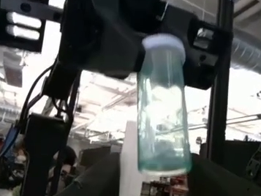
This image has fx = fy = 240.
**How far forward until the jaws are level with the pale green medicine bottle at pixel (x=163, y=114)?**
0.4 in from the fingertips.

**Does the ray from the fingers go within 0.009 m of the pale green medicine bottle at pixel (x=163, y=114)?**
No

